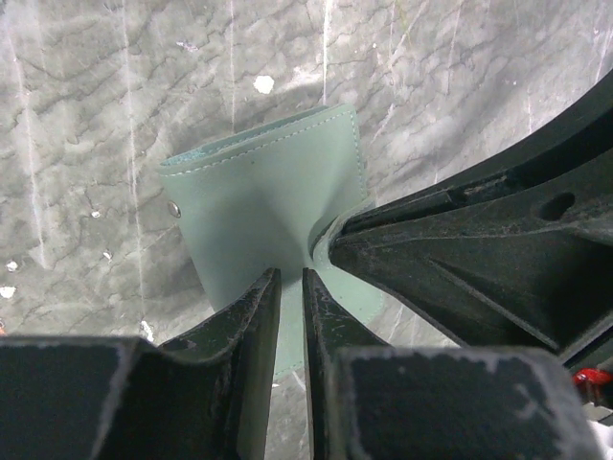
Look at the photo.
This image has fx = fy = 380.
quick q: pixel (362, 30) under 5 inches from the cam?
Answer:
no
Who's farther from the camera here, pixel (282, 32) or pixel (23, 76)?
Answer:
pixel (282, 32)
Based on this photo, what's the distance between pixel (35, 264) and pixel (425, 296)?
Answer:
about 5.2 inches
Camera distance of pixel (425, 296)?
Answer:
about 5.3 inches
Please tell me the depth of pixel (35, 264) as seen from the camera.
Answer:
about 4.7 inches
Does pixel (218, 65) fall at a range of less than 2 inches from the camera?
Answer:
no
Along the viewing direction, how far away is pixel (414, 81)?
Answer:
about 7.0 inches
